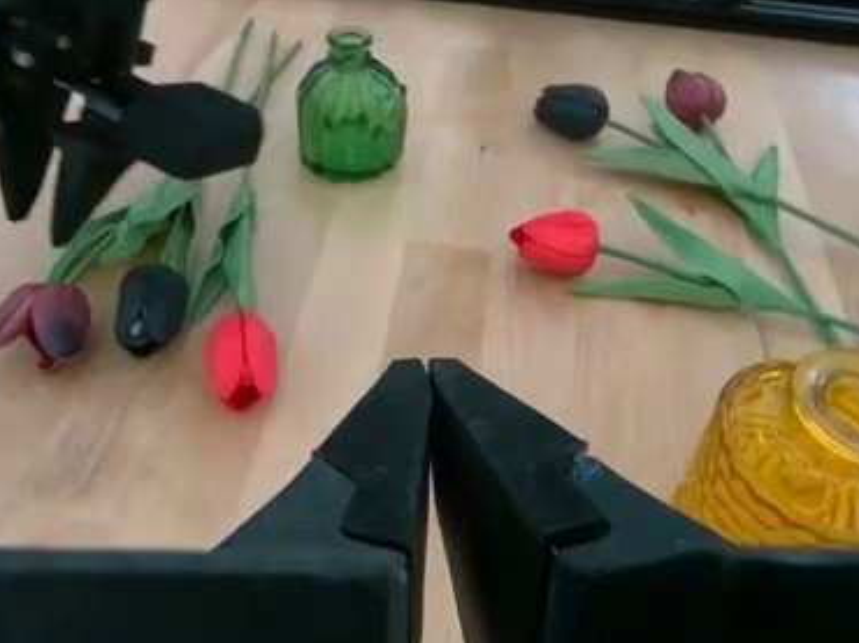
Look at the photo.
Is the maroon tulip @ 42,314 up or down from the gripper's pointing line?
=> Move the gripper down.
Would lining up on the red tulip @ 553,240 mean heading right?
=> yep
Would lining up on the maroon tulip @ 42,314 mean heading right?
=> nope
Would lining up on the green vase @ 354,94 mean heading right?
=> nope
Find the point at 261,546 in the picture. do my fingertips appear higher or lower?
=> The fingertips are higher in the picture.
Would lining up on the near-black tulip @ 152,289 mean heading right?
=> nope
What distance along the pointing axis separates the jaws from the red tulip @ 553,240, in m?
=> 0.284 meters ahead.
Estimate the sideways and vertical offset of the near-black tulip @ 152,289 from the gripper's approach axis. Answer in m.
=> It's 0.111 meters left and 0.077 meters down.
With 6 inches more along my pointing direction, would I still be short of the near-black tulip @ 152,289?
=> yep
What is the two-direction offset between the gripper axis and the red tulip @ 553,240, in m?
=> Go 0.093 meters right and 0.063 meters down.
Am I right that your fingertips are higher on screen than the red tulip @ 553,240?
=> Nope.
